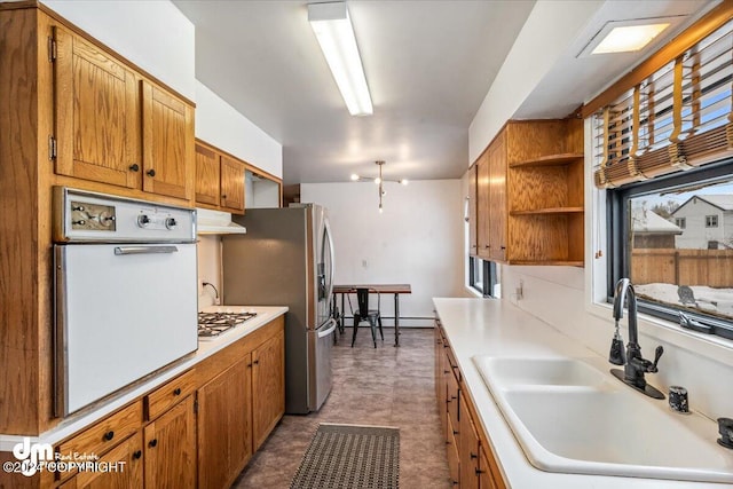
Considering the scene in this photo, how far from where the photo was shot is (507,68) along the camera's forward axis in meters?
2.16

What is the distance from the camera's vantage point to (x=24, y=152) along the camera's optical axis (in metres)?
1.05

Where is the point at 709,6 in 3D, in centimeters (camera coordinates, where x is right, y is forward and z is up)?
(103, 109, 71)

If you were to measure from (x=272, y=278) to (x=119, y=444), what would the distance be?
6.21ft

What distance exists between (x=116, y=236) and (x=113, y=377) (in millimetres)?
484

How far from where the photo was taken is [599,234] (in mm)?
1823

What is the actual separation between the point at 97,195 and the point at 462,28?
1.82 meters

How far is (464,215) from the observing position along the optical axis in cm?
614

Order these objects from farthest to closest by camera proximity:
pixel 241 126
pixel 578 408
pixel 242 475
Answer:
pixel 241 126 > pixel 242 475 > pixel 578 408

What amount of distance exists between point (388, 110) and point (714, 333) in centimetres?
249

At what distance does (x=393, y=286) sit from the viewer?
5703mm

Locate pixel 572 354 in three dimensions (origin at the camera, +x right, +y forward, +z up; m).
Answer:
(1.01, 1.78, -0.54)

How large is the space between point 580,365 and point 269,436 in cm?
227

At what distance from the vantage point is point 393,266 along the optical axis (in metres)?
6.37

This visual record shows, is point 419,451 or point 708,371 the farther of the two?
point 419,451

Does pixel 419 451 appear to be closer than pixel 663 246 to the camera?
No

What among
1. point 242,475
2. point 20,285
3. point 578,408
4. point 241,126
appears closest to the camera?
point 20,285

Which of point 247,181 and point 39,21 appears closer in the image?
point 39,21

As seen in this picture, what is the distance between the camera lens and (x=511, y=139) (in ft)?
7.20

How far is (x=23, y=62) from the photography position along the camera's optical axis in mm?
1054

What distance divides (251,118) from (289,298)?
5.25 feet

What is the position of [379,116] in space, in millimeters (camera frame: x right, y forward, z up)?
(114, 3133, 1107)

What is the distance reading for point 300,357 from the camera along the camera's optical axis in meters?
3.11
